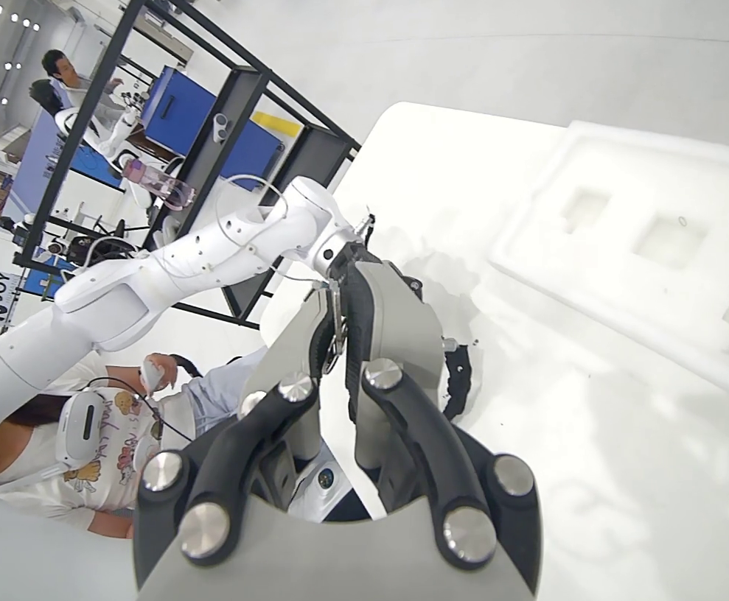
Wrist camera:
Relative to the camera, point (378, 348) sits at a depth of 0.10 m.
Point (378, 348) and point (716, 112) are 1.27 m apart.
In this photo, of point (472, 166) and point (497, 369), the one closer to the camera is point (497, 369).
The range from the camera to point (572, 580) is 0.34 m.
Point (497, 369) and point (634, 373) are 0.14 m apart.
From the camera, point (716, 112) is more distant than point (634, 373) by 0.48 m.
